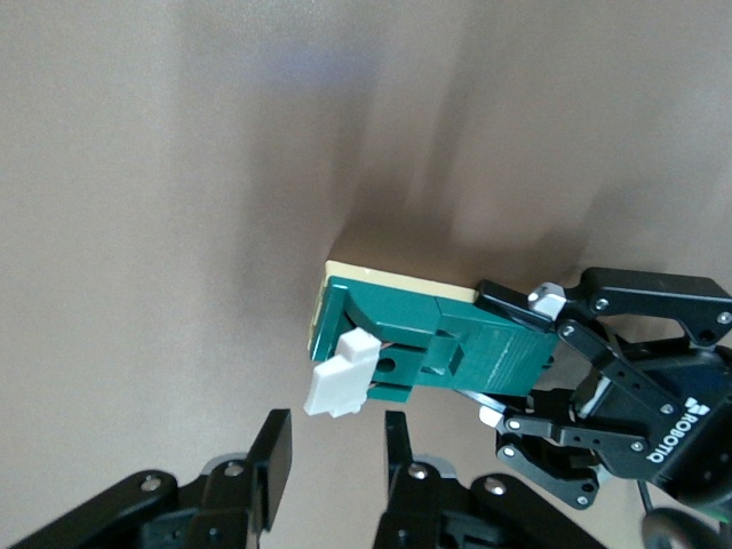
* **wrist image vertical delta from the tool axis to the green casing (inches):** up 1
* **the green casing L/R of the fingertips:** right
